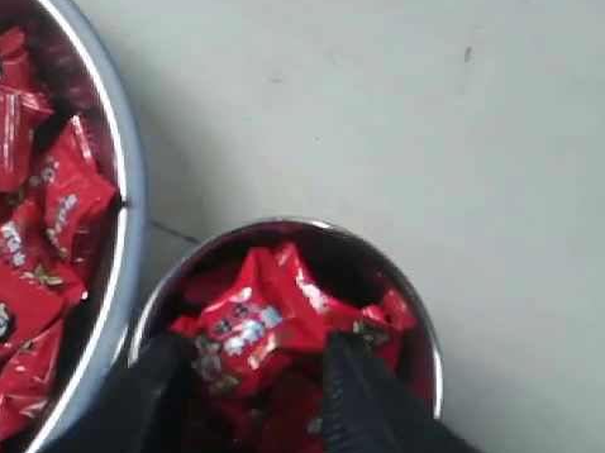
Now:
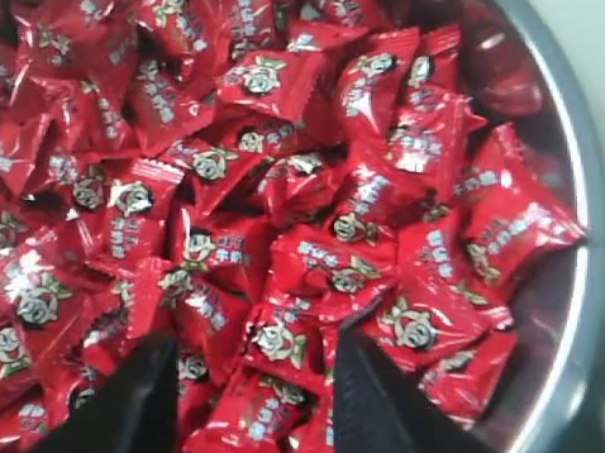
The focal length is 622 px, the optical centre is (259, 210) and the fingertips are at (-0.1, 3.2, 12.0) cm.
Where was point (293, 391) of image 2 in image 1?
out of view
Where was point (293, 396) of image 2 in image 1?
out of view
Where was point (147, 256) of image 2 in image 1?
out of view
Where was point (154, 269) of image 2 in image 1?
out of view
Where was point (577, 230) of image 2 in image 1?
[111, 194]
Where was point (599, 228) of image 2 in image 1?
[136, 190]
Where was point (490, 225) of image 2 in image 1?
[54, 207]
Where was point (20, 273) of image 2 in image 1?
out of view
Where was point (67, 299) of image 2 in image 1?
out of view
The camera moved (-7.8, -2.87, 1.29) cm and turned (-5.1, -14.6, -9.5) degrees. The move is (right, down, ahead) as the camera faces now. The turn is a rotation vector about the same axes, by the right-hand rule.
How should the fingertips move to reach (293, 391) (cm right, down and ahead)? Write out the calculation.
Same point in image 1: out of view, so can't triangulate
Estimated depth: about 18.8 cm
Right of the camera = (x - centre x) * depth / focal length = (293 - 259) * 18.8 / 622 = 1.0 cm
Down from the camera = (y - centre y) * depth / focal length = (391 - 210) * 18.8 / 622 = 5.5 cm
Offset = (right, down, depth) - fingertips = (1.0, 5.5, 18.8) - (-0.1, 3.2, 12.0) = (1.1, 2.3, 6.8) cm
Would the fingertips close on that exact spot? no
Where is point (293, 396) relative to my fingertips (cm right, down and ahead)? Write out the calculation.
Same point in image 1: out of view, so can't triangulate
Estimated depth: about 18.8 cm
Right of the camera = (x - centre x) * depth / focal length = (293 - 259) * 18.8 / 622 = 1.0 cm
Down from the camera = (y - centre y) * depth / focal length = (396 - 210) * 18.8 / 622 = 5.6 cm
Offset = (right, down, depth) - fingertips = (1.0, 5.6, 18.8) - (-0.1, 3.2, 12.0) = (1.1, 2.4, 6.8) cm
Would the fingertips close on that exact spot? no
